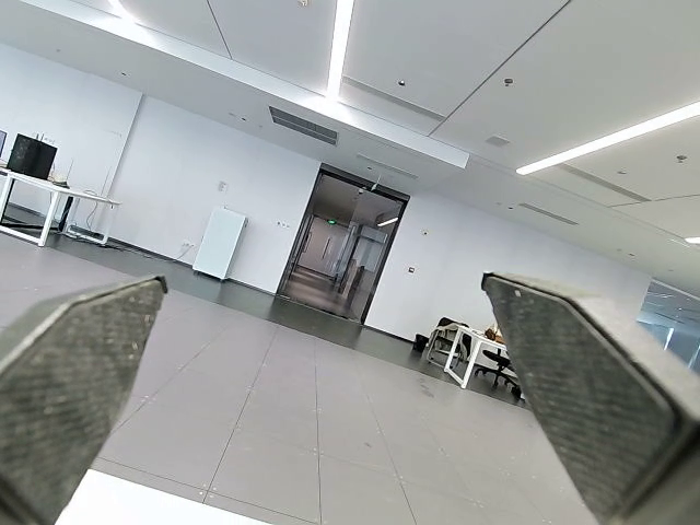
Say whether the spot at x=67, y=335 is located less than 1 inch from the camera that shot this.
No.
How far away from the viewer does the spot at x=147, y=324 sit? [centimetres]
8.7 centimetres.
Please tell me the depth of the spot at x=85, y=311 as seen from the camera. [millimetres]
63 millimetres.
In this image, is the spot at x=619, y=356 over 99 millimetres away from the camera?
No.
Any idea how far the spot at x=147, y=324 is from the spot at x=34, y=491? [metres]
0.042 metres.
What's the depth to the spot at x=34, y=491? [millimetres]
51 millimetres.
